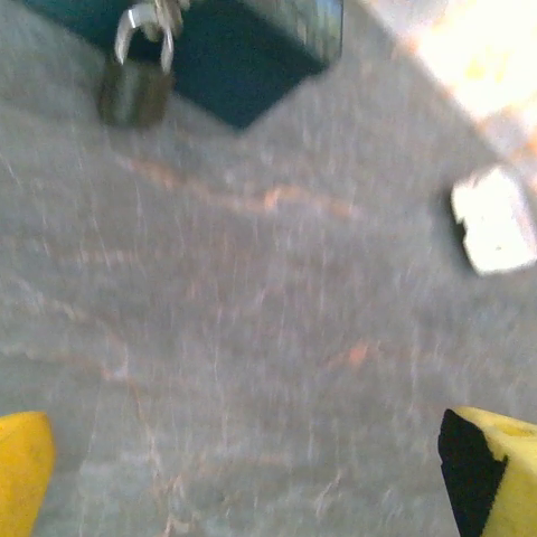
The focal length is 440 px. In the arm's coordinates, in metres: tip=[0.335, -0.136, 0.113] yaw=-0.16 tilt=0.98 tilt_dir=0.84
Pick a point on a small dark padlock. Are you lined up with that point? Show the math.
Small dark padlock: pixel (135, 90)
Going straight down, the gripper lands at: (80, 426)
Gap right in the image ≈ 0.003 m
Gap up in the image ≈ 0.149 m
Image right, in the arm's axes = (cos(yaw), sin(yaw)) = (cos(-0.16), sin(-0.16)) = (0.987, -0.159)
Image up, in the arm's axes = (-sin(yaw), cos(yaw)) = (0.159, 0.987)
Move = gap right × image right + gap up × image up = 0.003 × (0.987, -0.159) + 0.149 × (0.159, 0.987) = (0.027, 0.147) m
Target = tip + move = (0.335, -0.136) + (0.027, 0.147) = (0.362, 0.011) m
Length of the move = √(0.027² + 0.147²) = 0.149 m
Lined up (within 0.02 m)? 0.149 ≥ 0.02, so no
